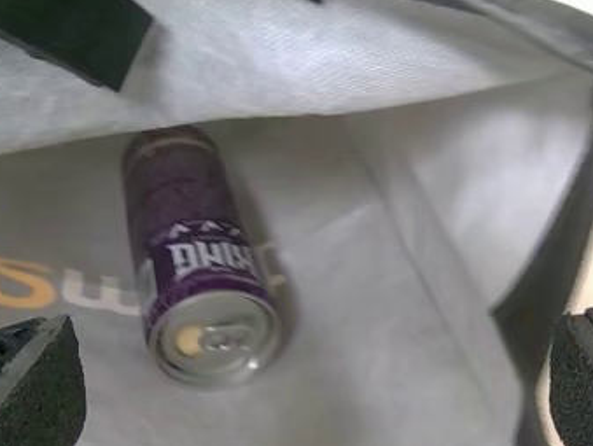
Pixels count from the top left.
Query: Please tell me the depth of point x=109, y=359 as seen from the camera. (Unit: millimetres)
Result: Around 305 mm
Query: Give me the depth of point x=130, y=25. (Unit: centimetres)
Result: Around 18.2 cm
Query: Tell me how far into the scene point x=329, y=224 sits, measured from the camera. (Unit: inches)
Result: Around 14.0 in
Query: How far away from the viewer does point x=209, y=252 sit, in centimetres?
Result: Around 30.9 cm
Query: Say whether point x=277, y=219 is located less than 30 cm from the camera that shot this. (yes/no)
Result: No
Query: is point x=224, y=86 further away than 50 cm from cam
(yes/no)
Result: No
